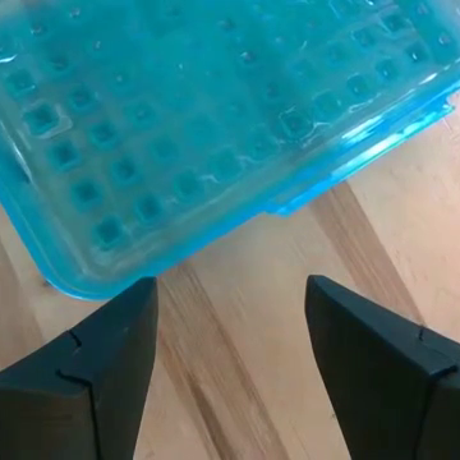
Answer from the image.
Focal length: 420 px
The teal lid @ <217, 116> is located 8.1 cm from the end effector's fingertips.
